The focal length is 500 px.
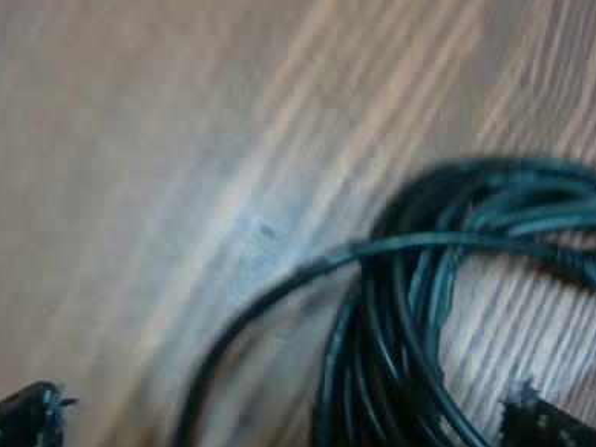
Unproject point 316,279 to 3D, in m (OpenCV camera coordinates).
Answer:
(0.005, 0.017, 0.149)

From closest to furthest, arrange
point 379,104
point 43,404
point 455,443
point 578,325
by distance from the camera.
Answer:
point 43,404, point 455,443, point 578,325, point 379,104

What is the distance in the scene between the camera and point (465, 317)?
14.6cm

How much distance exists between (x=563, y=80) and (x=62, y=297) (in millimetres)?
174

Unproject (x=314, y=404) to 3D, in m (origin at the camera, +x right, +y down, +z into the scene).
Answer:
(0.005, 0.052, 0.140)

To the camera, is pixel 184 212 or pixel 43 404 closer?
pixel 43 404

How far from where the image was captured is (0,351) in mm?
148

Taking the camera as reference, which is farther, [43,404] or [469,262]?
[469,262]

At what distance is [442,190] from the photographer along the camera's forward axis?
141 mm

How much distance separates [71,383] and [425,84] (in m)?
0.145

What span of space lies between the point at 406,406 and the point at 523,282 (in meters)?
0.056

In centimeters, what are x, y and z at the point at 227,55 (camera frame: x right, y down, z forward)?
(-2.4, -5.7, 17.1)

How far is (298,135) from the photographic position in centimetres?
16.2

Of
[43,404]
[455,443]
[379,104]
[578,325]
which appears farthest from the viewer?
[379,104]

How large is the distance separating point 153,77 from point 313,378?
0.112 m

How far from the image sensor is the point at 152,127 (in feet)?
0.541

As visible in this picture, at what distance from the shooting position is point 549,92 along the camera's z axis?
0.162 metres

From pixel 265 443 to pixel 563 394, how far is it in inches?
3.34

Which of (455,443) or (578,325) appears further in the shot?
(578,325)

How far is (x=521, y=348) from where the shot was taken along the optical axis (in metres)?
0.143

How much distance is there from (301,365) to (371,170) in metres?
0.064

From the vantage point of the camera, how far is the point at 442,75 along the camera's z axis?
0.165 m

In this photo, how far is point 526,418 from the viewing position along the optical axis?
0.286 ft
